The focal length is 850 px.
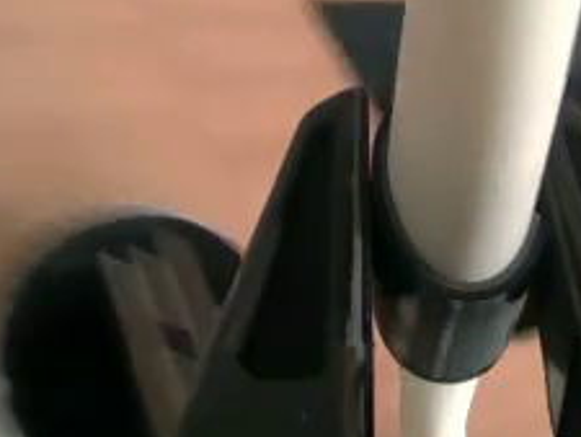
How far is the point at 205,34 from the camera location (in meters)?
0.78

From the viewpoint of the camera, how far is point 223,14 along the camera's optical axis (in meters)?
0.80

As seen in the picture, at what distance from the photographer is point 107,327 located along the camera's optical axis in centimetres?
38.3

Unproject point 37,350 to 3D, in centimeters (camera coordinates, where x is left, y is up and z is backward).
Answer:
(10.3, -5.4, -36.6)

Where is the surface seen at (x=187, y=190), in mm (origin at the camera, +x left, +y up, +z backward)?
(78, 24, -671)

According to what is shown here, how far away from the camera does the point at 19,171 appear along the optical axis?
0.62m

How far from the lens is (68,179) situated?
638mm

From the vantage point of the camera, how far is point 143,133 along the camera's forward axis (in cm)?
68.6

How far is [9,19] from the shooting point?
2.282 feet

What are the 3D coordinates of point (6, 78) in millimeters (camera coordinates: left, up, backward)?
(215, 109, -665)

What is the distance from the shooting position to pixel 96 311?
384 mm

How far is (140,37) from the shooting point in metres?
0.74
